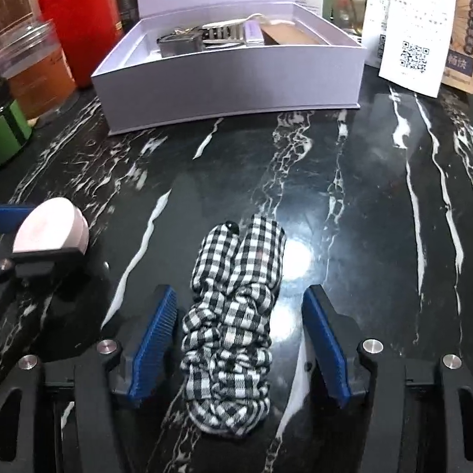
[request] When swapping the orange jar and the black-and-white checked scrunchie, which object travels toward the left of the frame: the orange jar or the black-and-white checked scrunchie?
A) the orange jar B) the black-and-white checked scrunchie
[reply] B
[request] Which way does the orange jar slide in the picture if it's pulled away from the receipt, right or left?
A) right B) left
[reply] B
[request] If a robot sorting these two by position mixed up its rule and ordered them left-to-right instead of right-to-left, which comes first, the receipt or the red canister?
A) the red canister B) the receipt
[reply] A
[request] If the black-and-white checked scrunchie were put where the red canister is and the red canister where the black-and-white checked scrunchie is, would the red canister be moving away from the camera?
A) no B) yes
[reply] A
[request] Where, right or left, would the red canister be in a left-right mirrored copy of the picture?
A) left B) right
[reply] B
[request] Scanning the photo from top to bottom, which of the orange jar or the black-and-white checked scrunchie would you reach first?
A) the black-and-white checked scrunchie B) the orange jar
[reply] B
